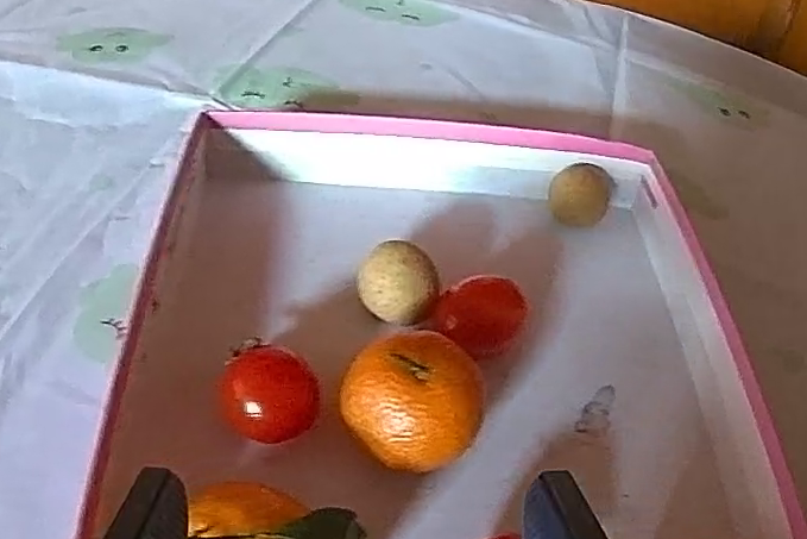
What's the grasp width for the pale round fruit at (393, 279)?
Answer: To fit around the pale round fruit at (393, 279), the fingers should spread 2.5 cm.
Tell me how wide the red tomato at (269, 386) is.
Answer: The breadth of the red tomato at (269, 386) is about 2.8 cm.
From the camera, how far is the red tomato at (269, 386)?
Answer: In camera coordinates, the red tomato at (269, 386) has a depth of 19.6 cm.
Give the 3D distance separating the pale round fruit at (393, 279) and the red tomato at (269, 386).
Answer: A straight line from the pale round fruit at (393, 279) to the red tomato at (269, 386) would be 5.7 cm long.
